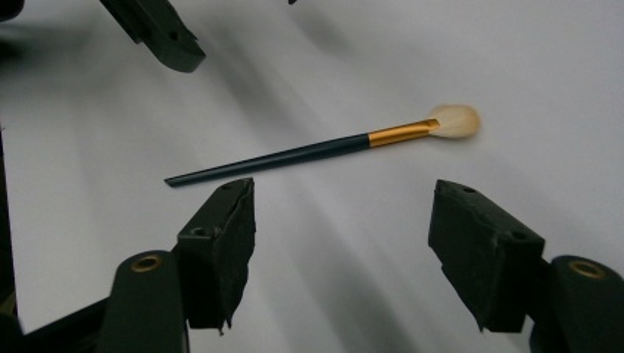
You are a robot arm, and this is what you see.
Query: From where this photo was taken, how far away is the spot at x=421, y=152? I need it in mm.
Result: ~157 millimeters.
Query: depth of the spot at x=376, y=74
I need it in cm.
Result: ~19.0 centimeters.
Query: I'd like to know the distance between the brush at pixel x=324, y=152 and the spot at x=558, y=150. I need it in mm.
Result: ~108 millimeters.
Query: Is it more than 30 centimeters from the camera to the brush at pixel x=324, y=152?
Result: No.
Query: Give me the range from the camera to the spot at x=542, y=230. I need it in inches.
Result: ~5.1 inches.
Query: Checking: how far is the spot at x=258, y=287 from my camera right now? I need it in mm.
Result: ~134 millimeters.
